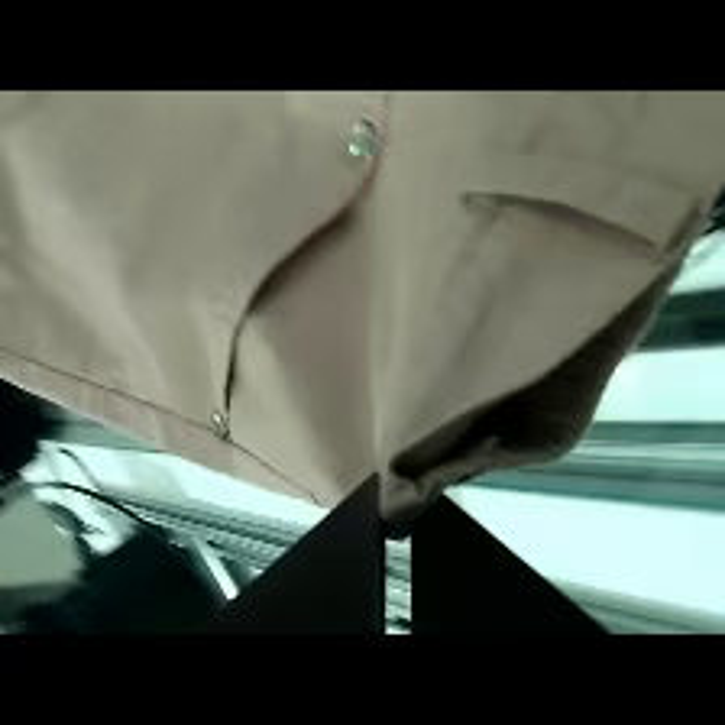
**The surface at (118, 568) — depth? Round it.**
73 cm

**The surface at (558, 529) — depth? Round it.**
35 cm

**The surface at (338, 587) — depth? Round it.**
11 cm

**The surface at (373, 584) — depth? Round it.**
12 cm

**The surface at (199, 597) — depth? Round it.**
70 cm

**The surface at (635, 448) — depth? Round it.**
29 cm

